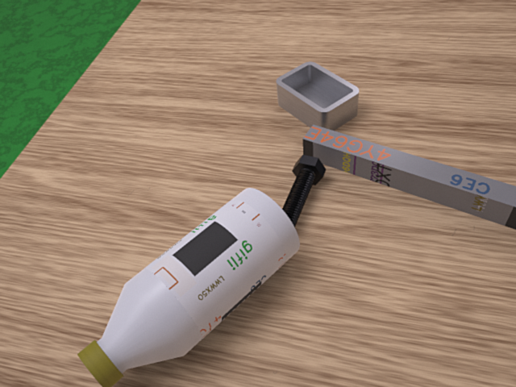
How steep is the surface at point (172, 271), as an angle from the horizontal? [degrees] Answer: 0°.
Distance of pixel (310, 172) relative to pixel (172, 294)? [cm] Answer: 17.1 cm.
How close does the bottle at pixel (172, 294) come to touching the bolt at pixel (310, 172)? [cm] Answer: 0.8 cm.
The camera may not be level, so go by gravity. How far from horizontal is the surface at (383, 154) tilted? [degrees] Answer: 0°.
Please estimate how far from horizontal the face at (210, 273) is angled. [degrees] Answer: 33°.
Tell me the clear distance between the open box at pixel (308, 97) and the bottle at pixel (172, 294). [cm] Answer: 12.8 cm.
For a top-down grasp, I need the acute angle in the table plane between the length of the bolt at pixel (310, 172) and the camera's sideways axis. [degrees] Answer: 69°.
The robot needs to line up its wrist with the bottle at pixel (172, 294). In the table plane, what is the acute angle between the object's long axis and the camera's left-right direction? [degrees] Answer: 44°.
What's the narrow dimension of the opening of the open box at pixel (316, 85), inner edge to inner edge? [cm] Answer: 4.1 cm.
